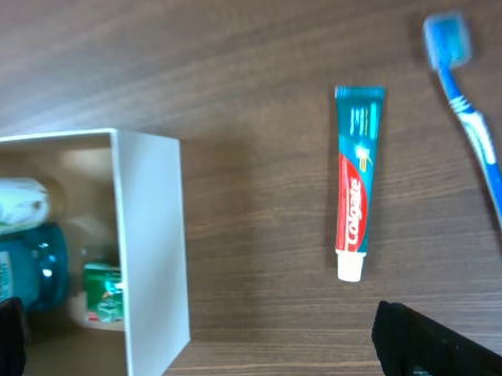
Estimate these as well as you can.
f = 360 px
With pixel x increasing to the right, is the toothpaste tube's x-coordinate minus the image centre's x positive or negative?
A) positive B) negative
A

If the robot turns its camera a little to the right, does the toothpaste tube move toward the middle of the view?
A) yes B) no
A

